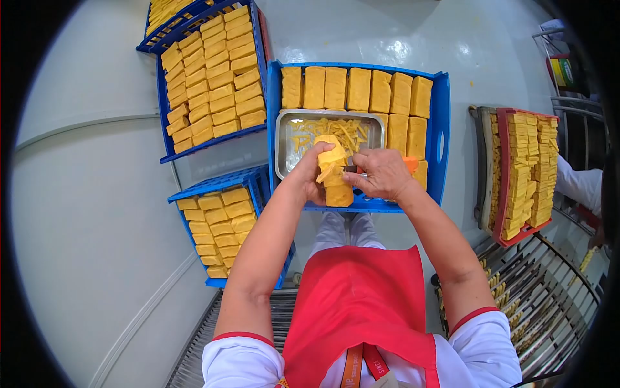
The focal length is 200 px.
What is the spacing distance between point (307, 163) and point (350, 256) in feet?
1.248

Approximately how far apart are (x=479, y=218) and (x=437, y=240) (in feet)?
3.508

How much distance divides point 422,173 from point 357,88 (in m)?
0.340

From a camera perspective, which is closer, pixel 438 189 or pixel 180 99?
pixel 438 189

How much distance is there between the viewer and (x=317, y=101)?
1.776 feet

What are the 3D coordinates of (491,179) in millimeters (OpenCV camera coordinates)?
(1005, -113, 785)

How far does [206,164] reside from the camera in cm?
106.5

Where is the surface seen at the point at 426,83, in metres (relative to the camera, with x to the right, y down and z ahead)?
(0.346, -0.360, 0.468)

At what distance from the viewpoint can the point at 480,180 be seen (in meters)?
0.894

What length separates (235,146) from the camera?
103.3cm

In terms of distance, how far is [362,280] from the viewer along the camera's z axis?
49.5cm

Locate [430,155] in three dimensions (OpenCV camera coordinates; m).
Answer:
(0.401, -0.154, 0.590)

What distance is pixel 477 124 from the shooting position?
2.556ft

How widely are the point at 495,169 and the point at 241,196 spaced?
132.9 cm

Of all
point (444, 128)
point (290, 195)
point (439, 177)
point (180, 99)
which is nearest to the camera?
point (290, 195)

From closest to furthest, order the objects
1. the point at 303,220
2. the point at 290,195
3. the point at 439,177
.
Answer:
the point at 290,195 < the point at 439,177 < the point at 303,220

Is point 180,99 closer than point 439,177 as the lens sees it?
No

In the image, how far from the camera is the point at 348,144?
1.841 ft

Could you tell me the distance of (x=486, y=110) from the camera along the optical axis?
66.9cm

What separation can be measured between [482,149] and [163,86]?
1.802 m

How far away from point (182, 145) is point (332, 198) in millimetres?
843

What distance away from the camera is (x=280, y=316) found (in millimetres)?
1010
